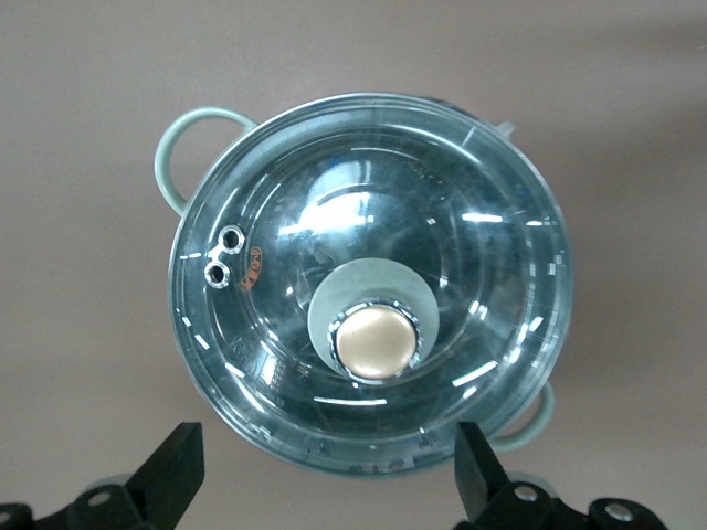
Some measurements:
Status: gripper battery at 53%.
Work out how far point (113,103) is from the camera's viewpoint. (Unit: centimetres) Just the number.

35.3

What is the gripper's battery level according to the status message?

The gripper's battery is at 53%.

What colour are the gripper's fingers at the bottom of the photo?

The gripper's fingers are black.

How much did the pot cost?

I can't tell from the photo how much the pot cost.

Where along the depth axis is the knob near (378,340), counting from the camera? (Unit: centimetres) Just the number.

19.9

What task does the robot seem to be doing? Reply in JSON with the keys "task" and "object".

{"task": "possibly reaching for or handling the object below the gripper", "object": "pot with a clear lid"}

